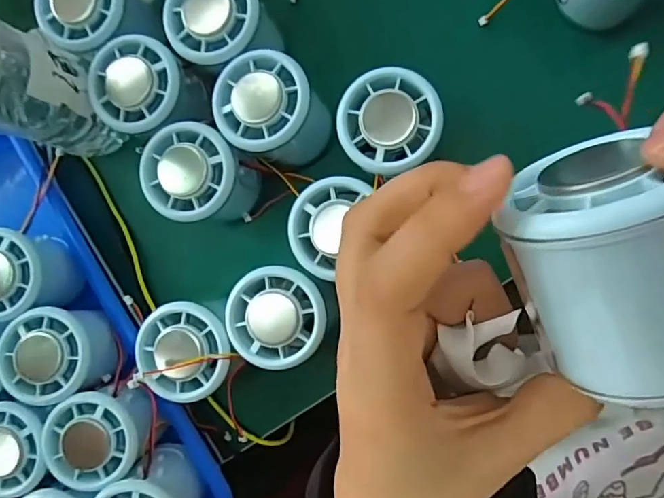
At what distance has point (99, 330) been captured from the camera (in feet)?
1.120

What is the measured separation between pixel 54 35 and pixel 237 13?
11.7 centimetres

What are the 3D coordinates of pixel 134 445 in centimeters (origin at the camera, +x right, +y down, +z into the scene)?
(-11.6, 11.6, 31.1)

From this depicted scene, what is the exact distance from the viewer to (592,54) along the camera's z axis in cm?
31.5

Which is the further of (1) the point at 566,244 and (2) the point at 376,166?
(2) the point at 376,166

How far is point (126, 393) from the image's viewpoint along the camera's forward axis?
1.075ft

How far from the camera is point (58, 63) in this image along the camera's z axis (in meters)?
0.296

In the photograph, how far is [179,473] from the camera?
1.068 ft

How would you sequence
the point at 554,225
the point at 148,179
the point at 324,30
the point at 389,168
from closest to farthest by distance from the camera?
the point at 554,225, the point at 389,168, the point at 148,179, the point at 324,30

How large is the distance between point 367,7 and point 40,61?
203mm

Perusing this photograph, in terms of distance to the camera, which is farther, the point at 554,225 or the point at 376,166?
the point at 376,166

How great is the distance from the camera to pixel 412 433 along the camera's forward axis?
144mm

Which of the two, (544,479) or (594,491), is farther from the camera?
(544,479)

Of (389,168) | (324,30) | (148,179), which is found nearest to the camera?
(389,168)

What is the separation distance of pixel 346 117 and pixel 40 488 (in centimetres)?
29.0

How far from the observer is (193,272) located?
0.352 meters

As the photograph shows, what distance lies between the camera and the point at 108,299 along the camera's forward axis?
0.344 m

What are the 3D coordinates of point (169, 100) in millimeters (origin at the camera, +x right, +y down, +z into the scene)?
(-95, -87, 302)

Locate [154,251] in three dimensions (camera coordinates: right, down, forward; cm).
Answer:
(-12.2, 0.1, 36.0)

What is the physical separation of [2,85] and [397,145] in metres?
0.244

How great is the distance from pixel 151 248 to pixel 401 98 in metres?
0.204

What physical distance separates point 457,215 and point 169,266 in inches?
10.87

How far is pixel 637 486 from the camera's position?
25.3cm
